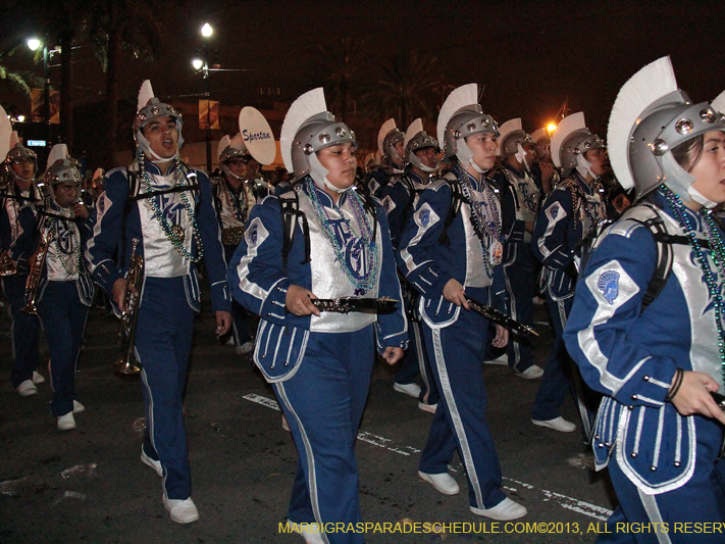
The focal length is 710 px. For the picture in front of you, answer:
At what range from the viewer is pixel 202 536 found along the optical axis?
14.2 feet

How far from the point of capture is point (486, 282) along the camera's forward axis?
4.82m

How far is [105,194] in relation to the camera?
4742 millimetres

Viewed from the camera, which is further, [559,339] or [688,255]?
[559,339]

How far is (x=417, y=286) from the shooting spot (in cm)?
456

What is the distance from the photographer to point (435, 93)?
45162 mm

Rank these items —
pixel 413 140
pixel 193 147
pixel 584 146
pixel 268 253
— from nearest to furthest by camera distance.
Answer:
pixel 268 253 → pixel 584 146 → pixel 413 140 → pixel 193 147

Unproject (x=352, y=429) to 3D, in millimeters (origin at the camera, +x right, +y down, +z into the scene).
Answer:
(-53, 821, 3695)

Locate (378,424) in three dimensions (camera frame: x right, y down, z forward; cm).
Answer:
(15, 137, 638)

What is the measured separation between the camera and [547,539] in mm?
4234

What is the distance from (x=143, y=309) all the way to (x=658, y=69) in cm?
332

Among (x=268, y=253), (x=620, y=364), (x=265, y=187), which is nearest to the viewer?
(x=620, y=364)

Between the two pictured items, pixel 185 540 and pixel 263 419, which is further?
pixel 263 419

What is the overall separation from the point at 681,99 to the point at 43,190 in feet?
20.4

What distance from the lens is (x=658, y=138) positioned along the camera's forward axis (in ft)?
9.28

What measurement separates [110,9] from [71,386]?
18.6 meters

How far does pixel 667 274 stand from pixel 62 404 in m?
5.50

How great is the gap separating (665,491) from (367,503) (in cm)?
253

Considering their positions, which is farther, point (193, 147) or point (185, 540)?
point (193, 147)

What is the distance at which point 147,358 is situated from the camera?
456cm

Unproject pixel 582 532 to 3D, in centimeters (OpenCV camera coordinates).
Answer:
(133, 158, 430)

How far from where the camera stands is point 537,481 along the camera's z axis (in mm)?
5061

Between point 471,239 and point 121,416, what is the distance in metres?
3.88
